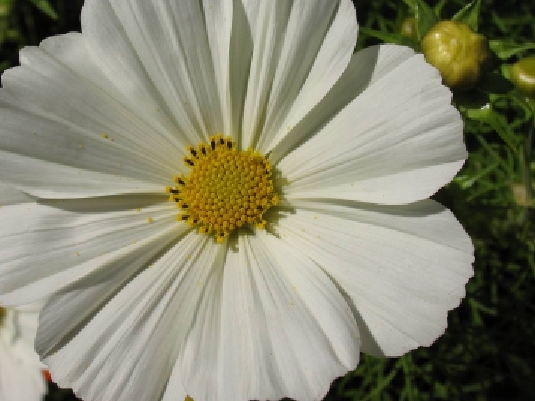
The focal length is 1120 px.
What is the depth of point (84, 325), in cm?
17.0
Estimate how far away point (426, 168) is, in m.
0.16
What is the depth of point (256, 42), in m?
0.17
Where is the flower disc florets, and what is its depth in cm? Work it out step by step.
Position in the image: (224, 187)
Edges: (171, 195), (272, 181)
Apparent size = √((272 − 171)² + (195 − 181)²) = 102 px
Actual size ≈ 1.6 cm
Distance from the camera = focal length × actual size / apparent size = 1120 × 1.6 / 102 = 17.6 cm
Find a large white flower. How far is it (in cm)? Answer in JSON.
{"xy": [241, 192], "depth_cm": 17.4}
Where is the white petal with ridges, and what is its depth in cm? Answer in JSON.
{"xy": [56, 238], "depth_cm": 17.1}
